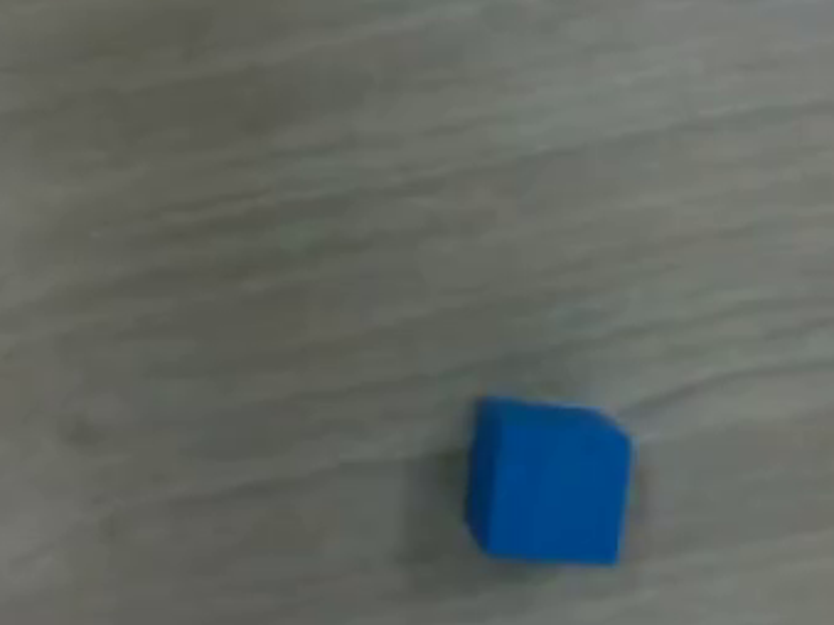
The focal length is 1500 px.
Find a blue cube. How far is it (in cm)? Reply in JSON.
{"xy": [547, 466], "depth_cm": 28.2}
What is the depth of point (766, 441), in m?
0.311
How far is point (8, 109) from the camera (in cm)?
29.3
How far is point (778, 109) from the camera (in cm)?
30.6
